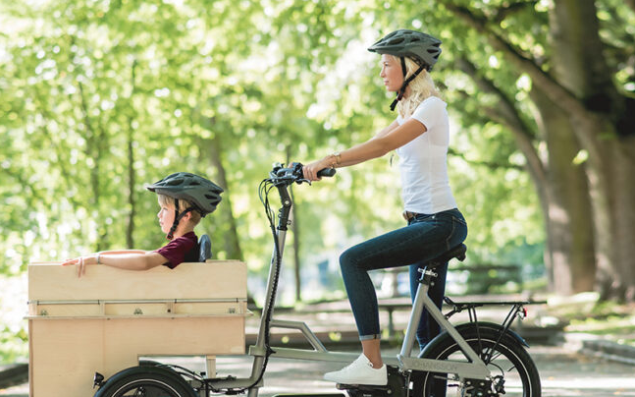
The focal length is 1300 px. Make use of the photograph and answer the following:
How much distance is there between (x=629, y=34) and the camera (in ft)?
91.2

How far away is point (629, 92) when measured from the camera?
22.2 metres

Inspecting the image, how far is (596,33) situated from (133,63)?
7.89 m

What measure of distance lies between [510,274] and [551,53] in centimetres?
1285

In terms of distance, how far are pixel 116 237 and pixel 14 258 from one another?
9.97ft

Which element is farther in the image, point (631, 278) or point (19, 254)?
point (631, 278)

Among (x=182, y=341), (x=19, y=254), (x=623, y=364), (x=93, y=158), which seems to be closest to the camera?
(x=182, y=341)

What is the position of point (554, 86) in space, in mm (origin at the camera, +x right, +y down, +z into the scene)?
(3832, -1804, 21267)

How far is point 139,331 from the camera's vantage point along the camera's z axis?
21.8 ft

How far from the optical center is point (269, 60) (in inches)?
1178

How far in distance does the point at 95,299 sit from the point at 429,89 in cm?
205

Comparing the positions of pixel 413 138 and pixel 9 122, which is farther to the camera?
pixel 9 122

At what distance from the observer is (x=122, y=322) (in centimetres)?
664

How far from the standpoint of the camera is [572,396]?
1071 cm

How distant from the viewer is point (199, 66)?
2562 centimetres

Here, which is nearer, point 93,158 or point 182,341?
point 182,341

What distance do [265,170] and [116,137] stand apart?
15383 millimetres

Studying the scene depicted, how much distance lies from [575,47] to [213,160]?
13190mm

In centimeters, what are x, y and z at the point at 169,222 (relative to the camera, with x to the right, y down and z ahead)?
(-78, 13, 680)

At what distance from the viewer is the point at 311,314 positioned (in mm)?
26053

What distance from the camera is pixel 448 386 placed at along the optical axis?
22.4 feet

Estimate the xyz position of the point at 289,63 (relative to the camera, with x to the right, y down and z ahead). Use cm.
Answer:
(-60, -284, 2752)

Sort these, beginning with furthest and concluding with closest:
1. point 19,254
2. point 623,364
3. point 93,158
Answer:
1. point 93,158
2. point 19,254
3. point 623,364
